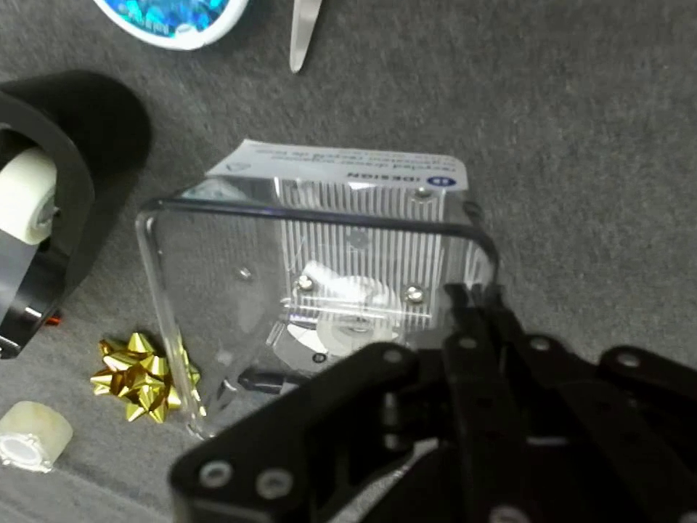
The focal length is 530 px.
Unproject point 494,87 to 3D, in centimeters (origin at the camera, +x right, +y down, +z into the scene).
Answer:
(6.4, -7.6, 23.1)

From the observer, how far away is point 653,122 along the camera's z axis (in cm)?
22.4

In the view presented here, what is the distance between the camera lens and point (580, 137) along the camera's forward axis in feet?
0.77

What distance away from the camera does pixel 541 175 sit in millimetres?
247

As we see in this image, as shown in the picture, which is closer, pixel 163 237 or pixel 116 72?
pixel 163 237

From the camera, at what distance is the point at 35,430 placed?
42.4cm

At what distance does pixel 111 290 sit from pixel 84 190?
127mm

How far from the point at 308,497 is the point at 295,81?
0.20m

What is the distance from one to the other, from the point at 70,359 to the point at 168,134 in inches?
8.21

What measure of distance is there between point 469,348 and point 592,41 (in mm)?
158

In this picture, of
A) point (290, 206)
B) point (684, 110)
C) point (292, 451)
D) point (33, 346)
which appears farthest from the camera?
point (33, 346)

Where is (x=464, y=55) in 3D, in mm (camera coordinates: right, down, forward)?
(50, -88, 226)

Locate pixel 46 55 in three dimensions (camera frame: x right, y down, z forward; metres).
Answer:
(-0.145, -0.099, 0.266)

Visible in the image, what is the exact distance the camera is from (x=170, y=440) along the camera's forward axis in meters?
0.43

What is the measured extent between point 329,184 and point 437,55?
9.6 cm

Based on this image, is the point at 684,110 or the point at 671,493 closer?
the point at 671,493

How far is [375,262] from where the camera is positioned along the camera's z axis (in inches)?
7.45

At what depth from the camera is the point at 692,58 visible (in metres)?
0.21

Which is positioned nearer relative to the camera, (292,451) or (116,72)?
(292,451)

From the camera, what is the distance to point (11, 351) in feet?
0.97

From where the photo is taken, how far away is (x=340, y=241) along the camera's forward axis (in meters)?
0.19

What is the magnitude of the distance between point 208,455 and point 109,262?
0.27 m

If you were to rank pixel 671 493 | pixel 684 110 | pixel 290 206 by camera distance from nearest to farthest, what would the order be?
pixel 671 493 < pixel 290 206 < pixel 684 110
